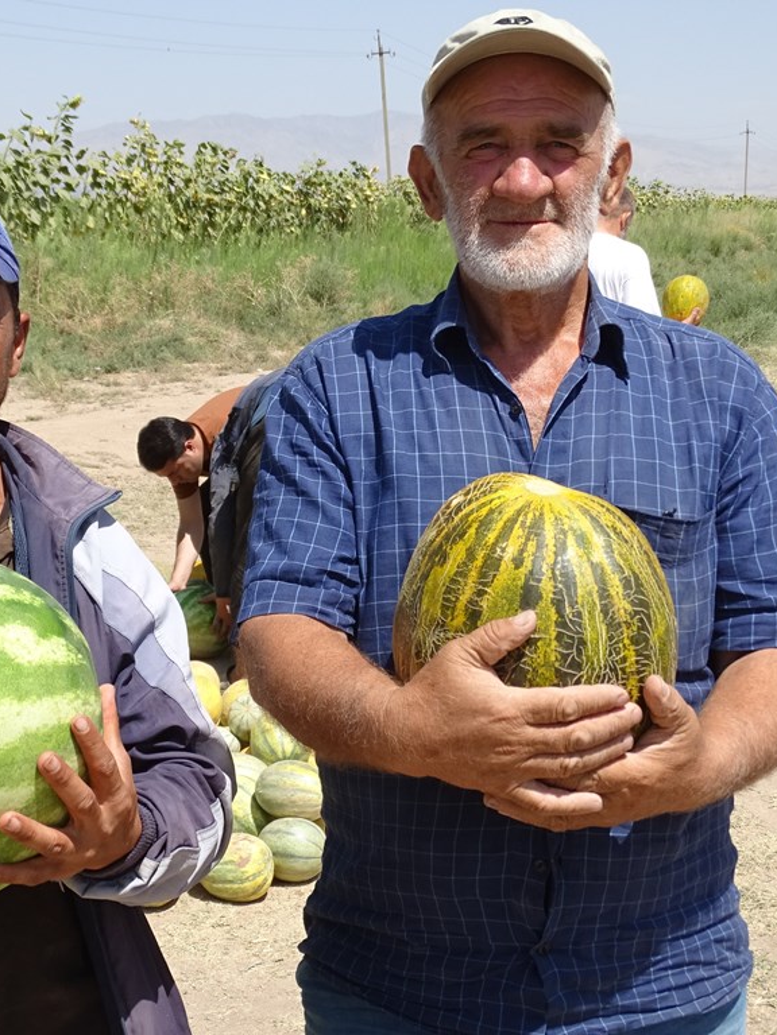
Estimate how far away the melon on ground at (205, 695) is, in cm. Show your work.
Endpoints: (200, 660), (218, 723)
Real size ≈ 30.2 cm
Apparent size = sqrt((218 - 200)^2 + (723 - 660)^2) = 66 px
Focal length ≈ 1310 px
Depth = focal length * real size / apparent size = 1310 * 30.2 / 66 = 599.4 cm
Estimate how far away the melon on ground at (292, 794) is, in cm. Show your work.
Endpoints: (254, 790), (322, 790)
Real size ≈ 27.5 cm
Apparent size = 322 - 254 = 68 px
Depth = focal length * real size / apparent size = 1310 * 27.5 / 68 = 529.8 cm
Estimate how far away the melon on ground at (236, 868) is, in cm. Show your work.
Endpoints: (260, 837), (218, 900)
Real size ≈ 28.0 cm
Apparent size = sqrt((260 - 218)^2 + (900 - 837)^2) = 76 px
Depth = focal length * real size / apparent size = 1310 * 28.0 / 76 = 482.6 cm
